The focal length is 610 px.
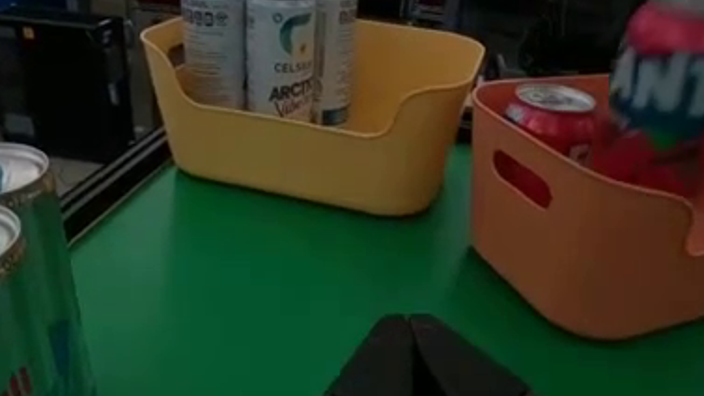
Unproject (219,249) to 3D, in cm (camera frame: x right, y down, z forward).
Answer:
(-9.9, 3.9, 45.1)

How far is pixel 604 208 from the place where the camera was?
0.331 meters

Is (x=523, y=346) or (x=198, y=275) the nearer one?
(x=523, y=346)

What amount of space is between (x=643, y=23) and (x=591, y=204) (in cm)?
9.5

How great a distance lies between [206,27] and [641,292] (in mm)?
380

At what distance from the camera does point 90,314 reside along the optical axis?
1.229 ft

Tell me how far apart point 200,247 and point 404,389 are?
39.6cm

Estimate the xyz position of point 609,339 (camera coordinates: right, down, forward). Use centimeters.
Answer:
(16.5, 9.1, 38.4)

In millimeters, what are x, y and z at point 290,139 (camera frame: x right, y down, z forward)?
(-49, -46, 486)

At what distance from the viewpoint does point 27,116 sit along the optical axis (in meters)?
2.425

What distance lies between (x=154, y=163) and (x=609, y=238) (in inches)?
15.86

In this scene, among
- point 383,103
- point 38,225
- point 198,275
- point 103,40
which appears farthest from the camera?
point 103,40

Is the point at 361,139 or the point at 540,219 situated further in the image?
the point at 361,139

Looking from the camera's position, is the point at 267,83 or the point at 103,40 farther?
the point at 103,40

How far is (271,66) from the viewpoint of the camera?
1.668 feet

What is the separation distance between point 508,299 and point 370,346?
355 mm

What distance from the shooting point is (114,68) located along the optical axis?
90.98 inches

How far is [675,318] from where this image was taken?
0.391m

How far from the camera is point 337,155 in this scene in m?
0.483

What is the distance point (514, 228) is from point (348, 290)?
119mm

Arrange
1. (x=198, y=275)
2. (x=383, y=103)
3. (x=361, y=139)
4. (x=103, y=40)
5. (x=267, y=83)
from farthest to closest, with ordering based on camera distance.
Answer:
(x=103, y=40), (x=383, y=103), (x=267, y=83), (x=361, y=139), (x=198, y=275)

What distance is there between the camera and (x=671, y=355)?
1.260ft

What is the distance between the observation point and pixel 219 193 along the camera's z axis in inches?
20.82
